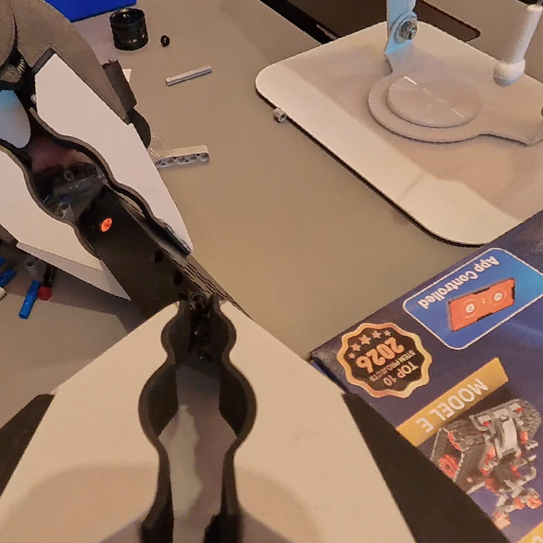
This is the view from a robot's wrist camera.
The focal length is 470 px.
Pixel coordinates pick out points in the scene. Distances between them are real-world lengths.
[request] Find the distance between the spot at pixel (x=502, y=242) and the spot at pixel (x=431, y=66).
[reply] 239 mm
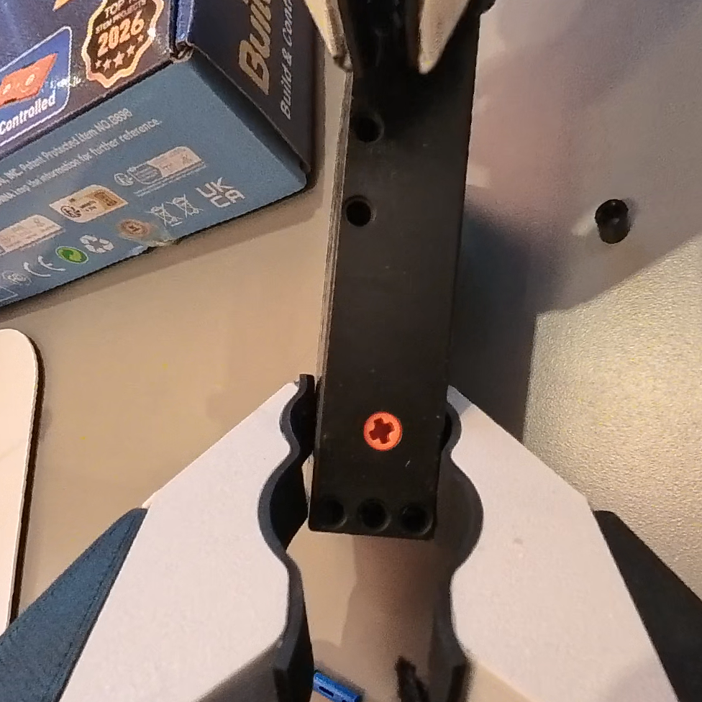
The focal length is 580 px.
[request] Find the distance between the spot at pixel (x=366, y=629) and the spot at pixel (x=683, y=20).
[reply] 179 mm
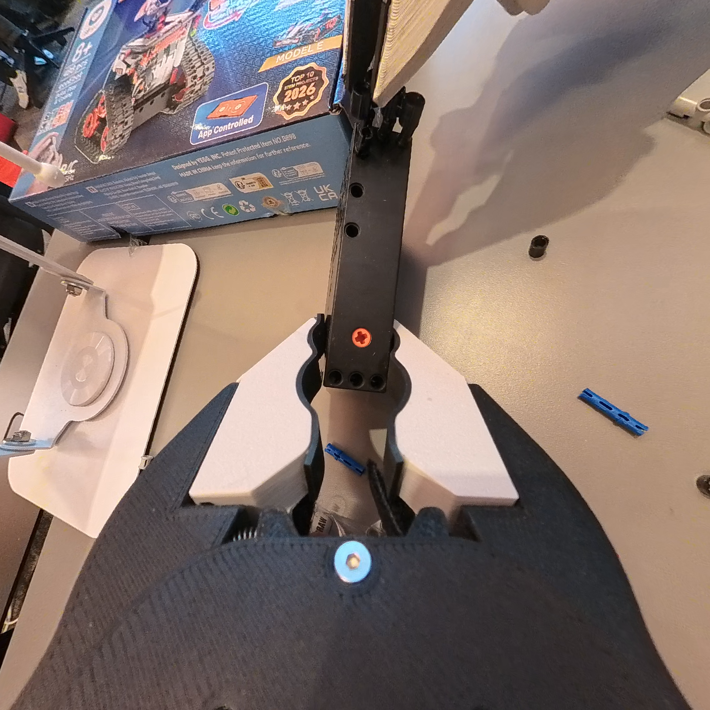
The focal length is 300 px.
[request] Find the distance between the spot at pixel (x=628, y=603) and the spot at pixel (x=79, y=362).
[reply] 340 mm
